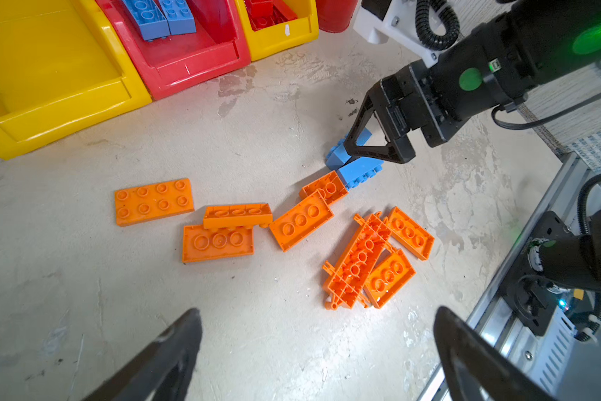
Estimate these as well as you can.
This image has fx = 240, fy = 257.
Would panning the wrist camera slightly right bring the blue brick seen at x=150, y=21 nearer the image centre? Return JSON. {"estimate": "no"}
From the camera's view, does the blue brick seen at x=150, y=21 add to the count of things on the gripper's right side? Return JSON. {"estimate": "no"}
